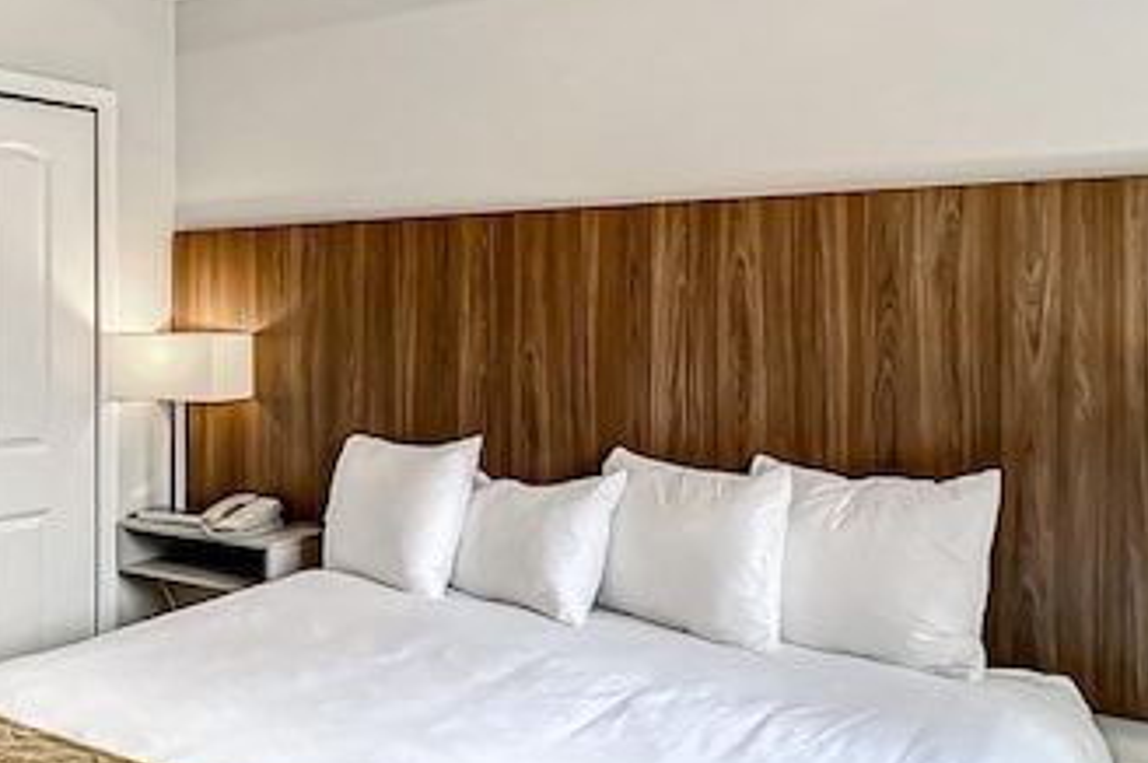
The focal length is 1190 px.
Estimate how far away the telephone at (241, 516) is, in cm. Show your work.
Edges: (199, 514), (282, 514)
Actual span across the line of sight ≈ 25.9 cm
Span in the image = 282 − 199 = 83 px
Distance = focal length × actual span / span in the image = 1190 × 25.9 / 83 = 371.3 cm
